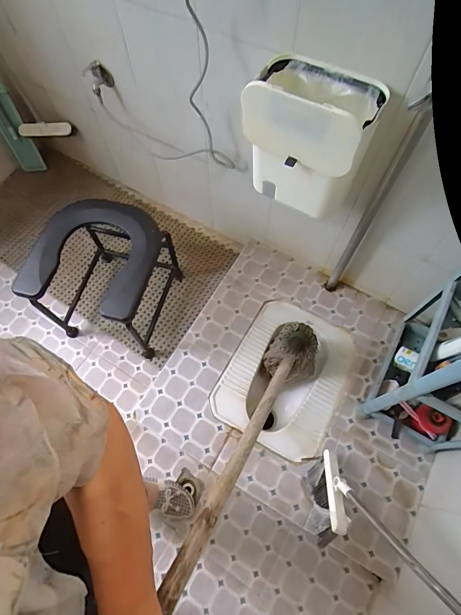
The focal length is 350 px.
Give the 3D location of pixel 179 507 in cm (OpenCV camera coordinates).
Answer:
(-15.8, 61.4, 106.5)

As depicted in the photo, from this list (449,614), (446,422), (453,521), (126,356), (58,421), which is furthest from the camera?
(126,356)

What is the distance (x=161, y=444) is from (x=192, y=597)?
1.404 feet

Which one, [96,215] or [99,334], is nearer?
[96,215]

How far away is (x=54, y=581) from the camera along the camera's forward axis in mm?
306

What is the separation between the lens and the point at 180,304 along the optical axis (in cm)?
138.9

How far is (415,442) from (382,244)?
2.077 feet

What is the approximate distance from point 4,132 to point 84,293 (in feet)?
2.81

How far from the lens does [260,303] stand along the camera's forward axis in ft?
4.27

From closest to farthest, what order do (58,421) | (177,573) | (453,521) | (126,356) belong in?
(58,421), (177,573), (453,521), (126,356)

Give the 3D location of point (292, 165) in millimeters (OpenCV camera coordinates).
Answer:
(141, -322, 785)

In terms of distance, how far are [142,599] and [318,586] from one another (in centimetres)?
91.8

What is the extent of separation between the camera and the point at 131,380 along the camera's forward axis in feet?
4.14

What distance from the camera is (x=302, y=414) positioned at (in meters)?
1.14

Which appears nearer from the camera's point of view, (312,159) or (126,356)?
(312,159)

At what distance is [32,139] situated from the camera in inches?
62.13

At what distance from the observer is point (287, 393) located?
1.27 metres

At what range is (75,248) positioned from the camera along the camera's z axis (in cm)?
147.4

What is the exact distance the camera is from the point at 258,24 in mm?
770

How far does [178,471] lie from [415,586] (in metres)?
0.71

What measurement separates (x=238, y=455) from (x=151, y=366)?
73.0 cm

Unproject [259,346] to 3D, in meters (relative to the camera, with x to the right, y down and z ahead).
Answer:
(0.102, 0.139, 1.226)

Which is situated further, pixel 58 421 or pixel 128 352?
pixel 128 352
